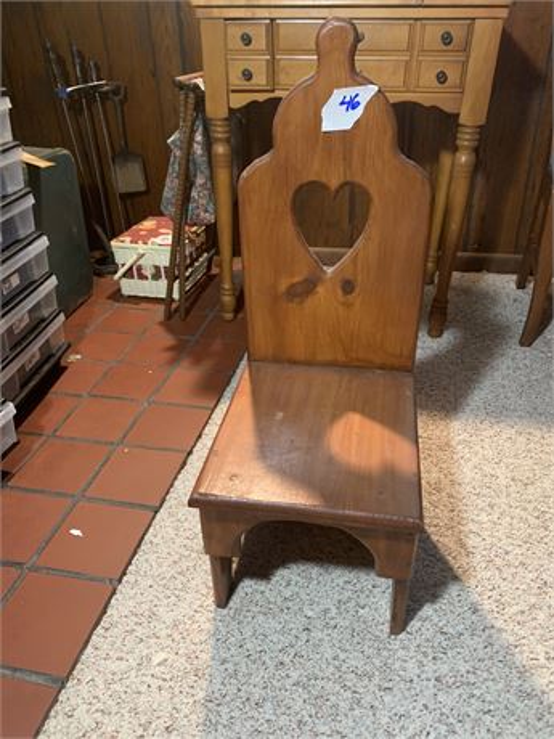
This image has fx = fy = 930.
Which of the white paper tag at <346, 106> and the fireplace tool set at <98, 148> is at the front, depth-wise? the white paper tag
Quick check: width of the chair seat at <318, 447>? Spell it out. twenty-nine centimetres
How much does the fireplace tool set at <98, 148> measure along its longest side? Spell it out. fifty-nine centimetres
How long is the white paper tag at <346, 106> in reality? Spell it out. nine centimetres
